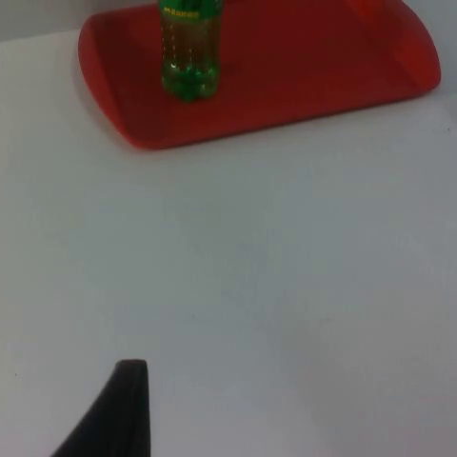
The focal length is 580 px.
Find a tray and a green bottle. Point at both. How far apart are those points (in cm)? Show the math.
Tray: at (303, 59), depth ≈ 66.8 cm
Green bottle: at (190, 21), depth ≈ 55.2 cm
Offset in the image plane ≈ 13.3 cm
Depth offset = 66.8 − 55.2 = 11.6 cm
Distance = √(offset in the image plane² + depth offset²) = √(13.3² + 11.6²) = 17.6 cm
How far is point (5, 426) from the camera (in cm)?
40.8
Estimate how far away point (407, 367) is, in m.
0.428
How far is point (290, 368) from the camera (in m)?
0.430
